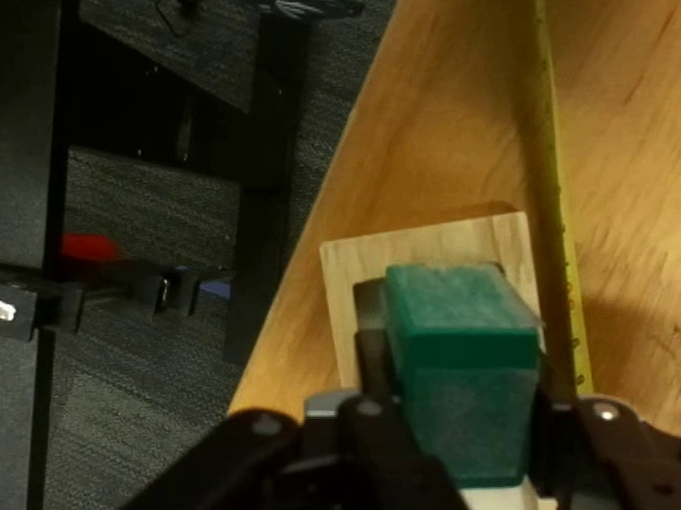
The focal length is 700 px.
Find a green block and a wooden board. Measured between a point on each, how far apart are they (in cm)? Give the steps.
Green block: pixel (464, 323), depth ≈ 14.2 cm
Wooden board: pixel (481, 240), depth ≈ 17.8 cm
Offset in the image plane ≈ 2.3 cm
Depth offset = 17.8 - 14.2 = 3.6 cm
Straight-line distance = √(offset in the image plane² + depth offset²) = √(2.3² + 3.6²) = 4.3 cm
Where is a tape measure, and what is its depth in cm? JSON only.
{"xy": [552, 197], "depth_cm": 18.7}
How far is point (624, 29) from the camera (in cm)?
18.0
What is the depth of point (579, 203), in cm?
18.6
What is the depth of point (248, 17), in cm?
104.9
